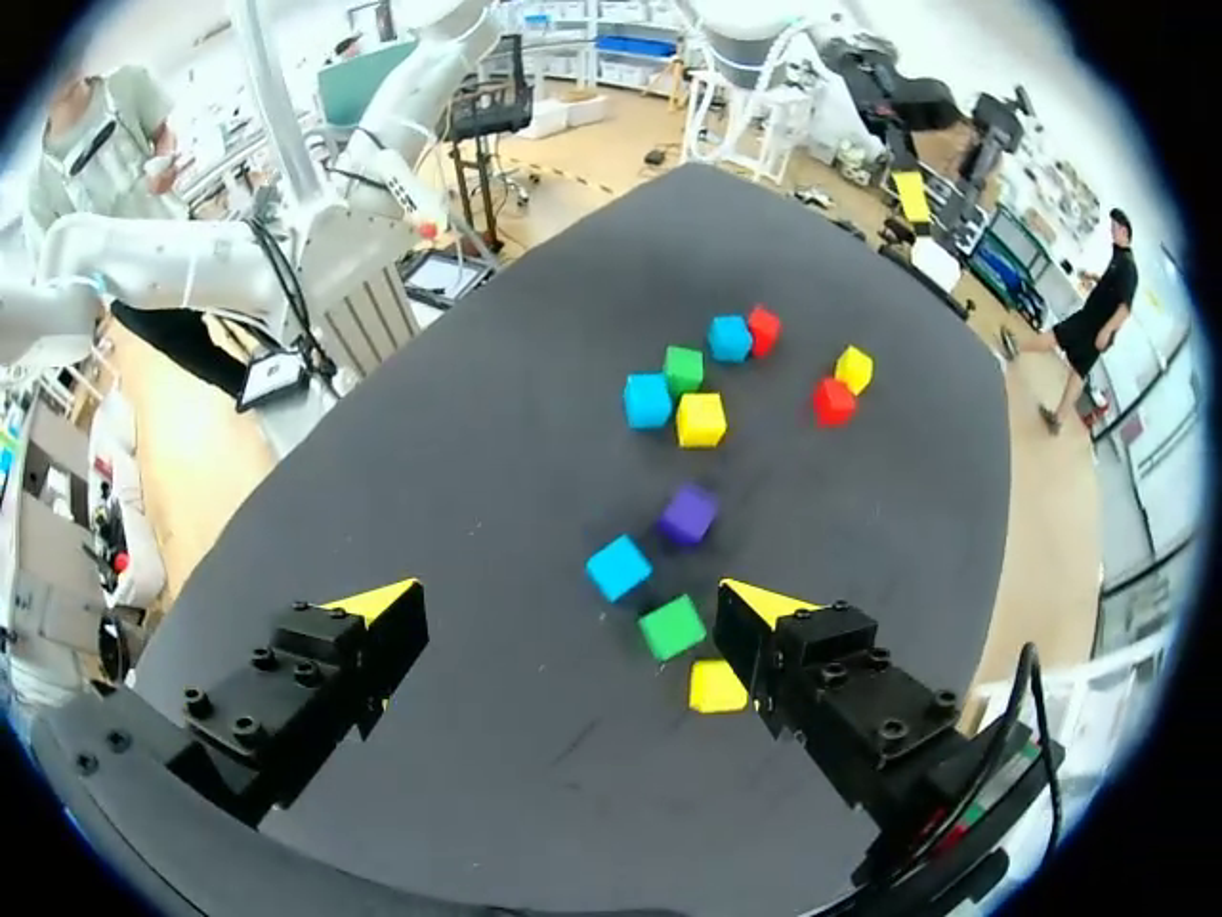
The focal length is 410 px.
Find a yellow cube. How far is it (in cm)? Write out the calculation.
Position in the image: (701, 415)
Edges: (701, 394), (701, 446)
Size in the image = 446 - 394 = 52 px
Real size ≈ 4.0 cm
Depth = focal length · real size / size in the image = 410 · 4.0 / 52 = 31.5 cm
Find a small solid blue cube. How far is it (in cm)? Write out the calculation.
Position in the image: (646, 396)
Edges: (648, 373), (648, 428)
Size in the image = 428 - 373 = 55 px
Real size ≈ 4.3 cm
Depth = focal length · real size / size in the image = 410 · 4.3 / 55 = 32.1 cm
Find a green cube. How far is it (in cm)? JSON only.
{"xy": [673, 629], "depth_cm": 22.7}
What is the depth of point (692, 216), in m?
0.478
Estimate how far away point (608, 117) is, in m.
2.485
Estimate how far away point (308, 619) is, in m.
0.066
